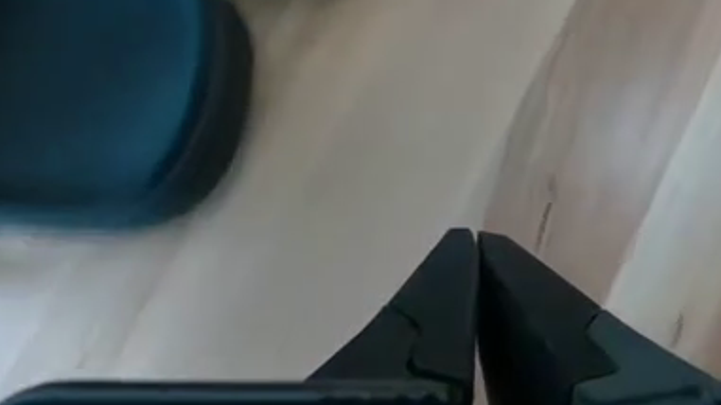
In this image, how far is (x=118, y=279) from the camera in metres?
0.185

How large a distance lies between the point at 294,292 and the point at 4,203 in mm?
78

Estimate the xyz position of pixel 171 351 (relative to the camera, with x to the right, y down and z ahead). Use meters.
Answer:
(-0.051, 0.040, 0.178)

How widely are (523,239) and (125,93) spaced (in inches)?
4.45

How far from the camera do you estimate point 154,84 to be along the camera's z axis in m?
0.166

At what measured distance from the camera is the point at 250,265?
0.179 meters

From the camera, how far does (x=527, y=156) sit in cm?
16.9

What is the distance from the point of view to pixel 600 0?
173 millimetres

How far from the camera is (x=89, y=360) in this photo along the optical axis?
18.2 cm

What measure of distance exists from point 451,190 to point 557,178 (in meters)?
0.030

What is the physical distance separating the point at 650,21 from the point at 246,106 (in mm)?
122

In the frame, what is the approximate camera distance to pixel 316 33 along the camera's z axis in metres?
0.188

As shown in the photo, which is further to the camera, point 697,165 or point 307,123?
point 307,123

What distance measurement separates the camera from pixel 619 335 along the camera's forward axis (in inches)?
2.62

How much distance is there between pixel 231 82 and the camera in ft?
0.568

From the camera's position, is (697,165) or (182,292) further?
(182,292)

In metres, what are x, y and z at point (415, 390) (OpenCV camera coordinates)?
(0.003, 0.011, 0.036)

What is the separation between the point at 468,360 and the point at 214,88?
123 mm

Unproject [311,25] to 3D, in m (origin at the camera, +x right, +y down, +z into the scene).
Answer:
(-0.015, -0.055, 0.189)

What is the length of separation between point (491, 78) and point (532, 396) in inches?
4.74
